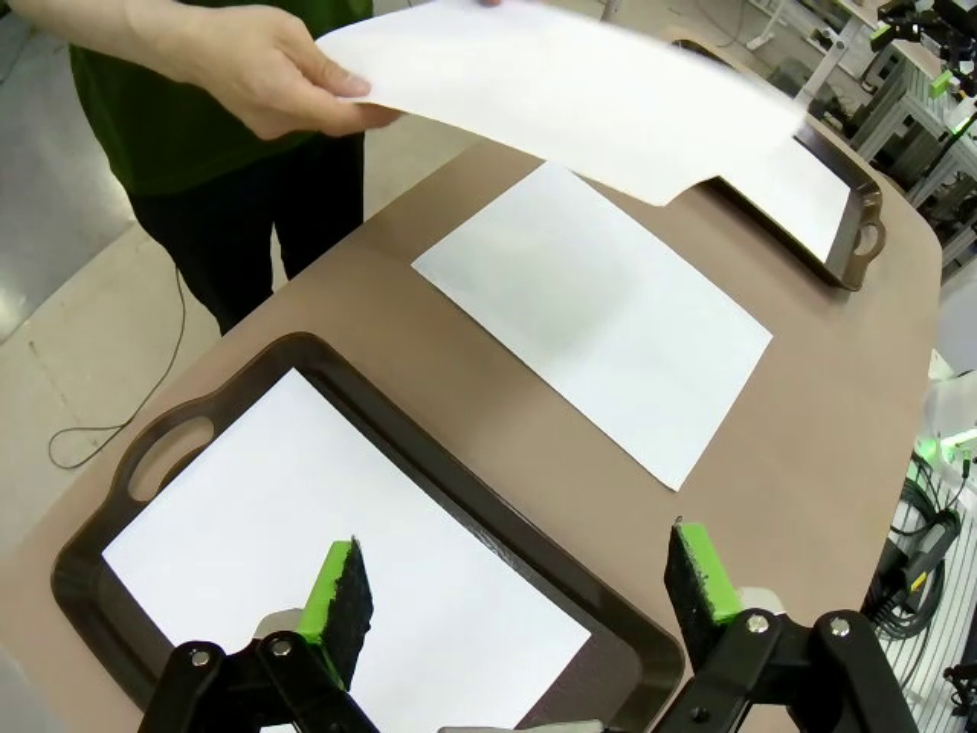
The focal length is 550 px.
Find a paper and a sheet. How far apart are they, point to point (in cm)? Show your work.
Paper: pixel (643, 344), depth ≈ 48.1 cm
Sheet: pixel (791, 187), depth ≈ 62.5 cm
Gap across the image ≈ 34.2 cm
Depth gap = 62.5 - 48.1 = 14.4 cm
Total distance = √(gap across the image² + depth gap²) = √(34.2² + 14.4²) = 37.1 cm
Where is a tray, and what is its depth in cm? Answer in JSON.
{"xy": [619, 680], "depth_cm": 35.4}
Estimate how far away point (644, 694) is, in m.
0.347
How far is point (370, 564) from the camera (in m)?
0.359
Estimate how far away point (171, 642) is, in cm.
30.5
